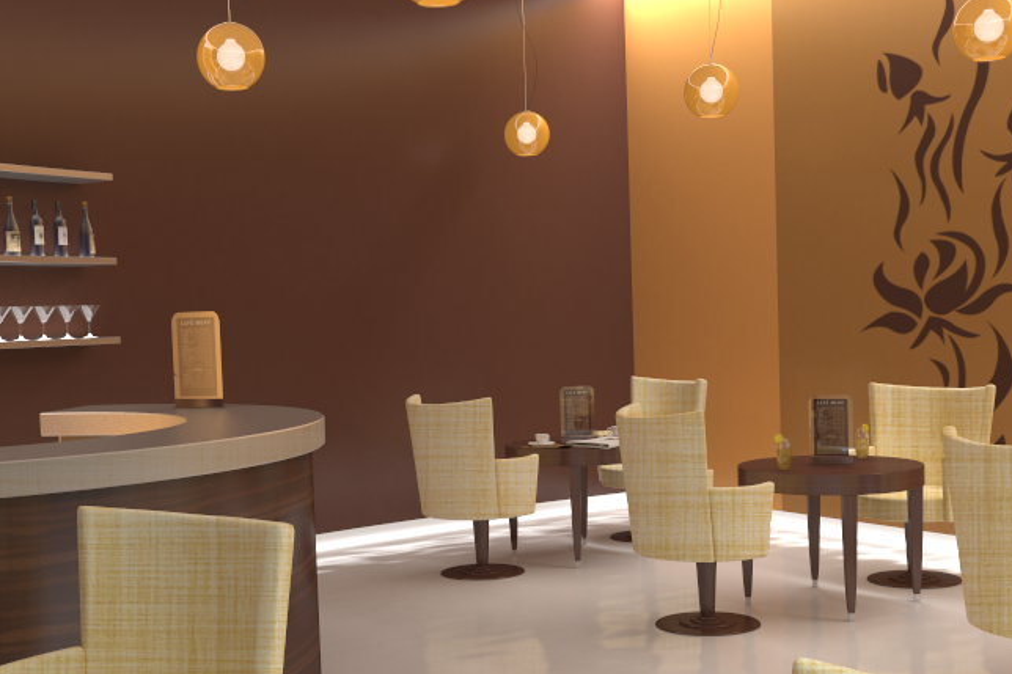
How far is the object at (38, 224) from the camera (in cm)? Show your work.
Endpoints: (34, 199), (34, 256)
Actual span ≈ 29.6 cm
Apparent span = 256 − 199 = 57 px
Focal length ≈ 1390 px
Depth = focal length × actual span ÷ apparent span = 1390 × 29.6 ÷ 57 = 721.8 cm
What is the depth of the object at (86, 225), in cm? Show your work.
Endpoints: (85, 201), (84, 257)
Actual span ≈ 30.2 cm
Apparent span = √((85 − 84)² + (257 − 201)²) = 56 px
Depth = focal length × actual span ÷ apparent span = 1390 × 30.2 ÷ 56 = 749.6 cm
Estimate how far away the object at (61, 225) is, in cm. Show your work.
Endpoints: (59, 201), (61, 257)
Actual span ≈ 29.1 cm
Apparent span = √((61 − 59)² + (257 − 201)²) = 56 px
Depth = focal length × actual span ÷ apparent span = 1390 × 29.1 ÷ 56 = 722.3 cm
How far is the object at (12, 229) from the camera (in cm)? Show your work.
Endpoints: (11, 197), (11, 256)
Actual span ≈ 29.5 cm
Apparent span = 256 − 197 = 59 px
Depth = focal length × actual span ÷ apparent span = 1390 × 29.5 ÷ 59 = 695.0 cm
